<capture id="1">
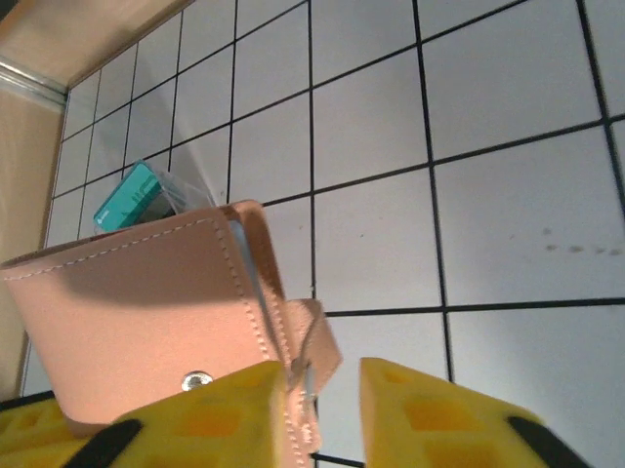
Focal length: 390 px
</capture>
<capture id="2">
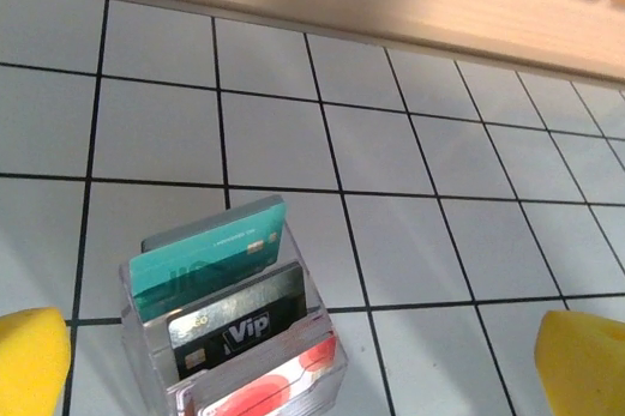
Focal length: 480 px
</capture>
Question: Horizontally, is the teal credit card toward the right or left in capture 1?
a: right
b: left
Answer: b

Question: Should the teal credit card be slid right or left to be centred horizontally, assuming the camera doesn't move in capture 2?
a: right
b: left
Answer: a

